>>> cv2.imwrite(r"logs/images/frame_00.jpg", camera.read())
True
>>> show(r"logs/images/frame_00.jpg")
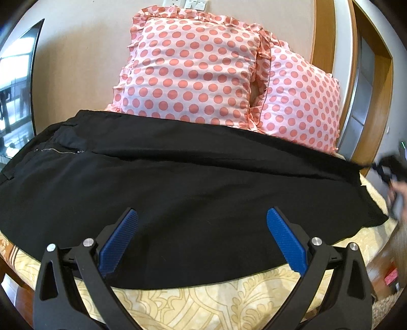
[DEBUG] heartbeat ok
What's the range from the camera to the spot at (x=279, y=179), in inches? 10.2
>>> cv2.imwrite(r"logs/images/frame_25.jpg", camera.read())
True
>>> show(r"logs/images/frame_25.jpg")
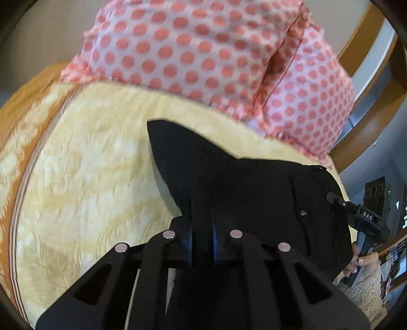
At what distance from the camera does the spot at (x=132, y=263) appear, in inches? 2.5
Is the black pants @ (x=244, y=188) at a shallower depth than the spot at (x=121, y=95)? Yes
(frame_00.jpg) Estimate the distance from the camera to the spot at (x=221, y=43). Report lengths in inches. 15.1
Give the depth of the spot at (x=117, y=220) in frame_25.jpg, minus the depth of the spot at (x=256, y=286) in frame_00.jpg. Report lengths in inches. 0.9
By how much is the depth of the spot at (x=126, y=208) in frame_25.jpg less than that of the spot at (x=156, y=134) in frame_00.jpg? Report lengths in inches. 6.3
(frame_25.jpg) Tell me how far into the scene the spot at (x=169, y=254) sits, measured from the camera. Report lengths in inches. 2.7
